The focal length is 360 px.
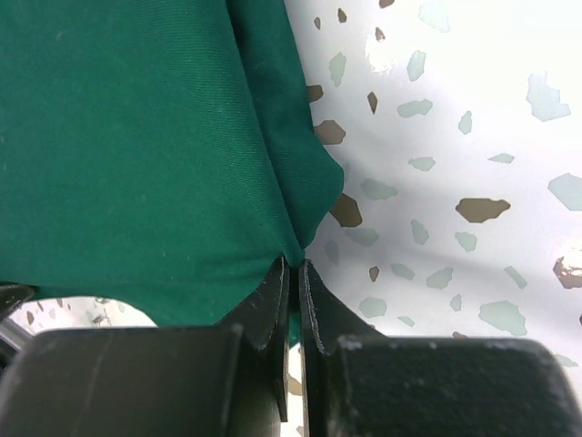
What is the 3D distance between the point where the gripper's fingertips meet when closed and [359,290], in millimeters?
54

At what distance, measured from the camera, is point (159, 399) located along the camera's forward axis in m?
0.030

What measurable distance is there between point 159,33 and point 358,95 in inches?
3.37

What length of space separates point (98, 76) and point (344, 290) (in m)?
0.162

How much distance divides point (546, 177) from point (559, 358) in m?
0.077

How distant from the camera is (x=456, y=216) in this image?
0.153 meters

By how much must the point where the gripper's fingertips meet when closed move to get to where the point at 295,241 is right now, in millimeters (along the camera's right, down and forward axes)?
(0, -11, -10)

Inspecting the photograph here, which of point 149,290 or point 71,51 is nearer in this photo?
point 71,51

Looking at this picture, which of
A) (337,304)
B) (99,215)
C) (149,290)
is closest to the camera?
(337,304)

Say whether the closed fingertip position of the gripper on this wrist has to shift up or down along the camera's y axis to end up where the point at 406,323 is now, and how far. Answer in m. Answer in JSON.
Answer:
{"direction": "down", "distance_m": 0.032}

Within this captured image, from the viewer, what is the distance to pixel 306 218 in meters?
0.151

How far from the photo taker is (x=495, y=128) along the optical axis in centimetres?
13.7

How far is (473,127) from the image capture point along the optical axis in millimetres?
140

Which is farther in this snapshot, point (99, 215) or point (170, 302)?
point (170, 302)

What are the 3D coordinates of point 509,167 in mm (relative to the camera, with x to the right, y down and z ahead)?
(82, -22, 138)

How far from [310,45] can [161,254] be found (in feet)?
0.422

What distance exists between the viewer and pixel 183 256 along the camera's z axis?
183mm

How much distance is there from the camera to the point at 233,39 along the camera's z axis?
0.440 ft

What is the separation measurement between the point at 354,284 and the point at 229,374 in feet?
0.520

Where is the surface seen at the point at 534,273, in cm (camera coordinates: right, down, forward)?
(9.6, 2.0, 14.4)

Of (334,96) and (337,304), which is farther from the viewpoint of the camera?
(334,96)

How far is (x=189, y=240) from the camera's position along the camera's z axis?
0.176 metres

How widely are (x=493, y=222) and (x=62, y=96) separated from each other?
8.48 inches

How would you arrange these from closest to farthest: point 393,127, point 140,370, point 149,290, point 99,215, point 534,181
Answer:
point 140,370 → point 534,181 → point 393,127 → point 99,215 → point 149,290

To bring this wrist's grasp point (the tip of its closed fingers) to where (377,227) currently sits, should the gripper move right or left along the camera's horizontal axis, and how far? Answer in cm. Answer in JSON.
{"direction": "right", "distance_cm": 4.0}

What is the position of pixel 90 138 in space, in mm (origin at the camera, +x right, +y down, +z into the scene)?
(-108, -44, 184)

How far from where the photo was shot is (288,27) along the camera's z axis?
163 mm
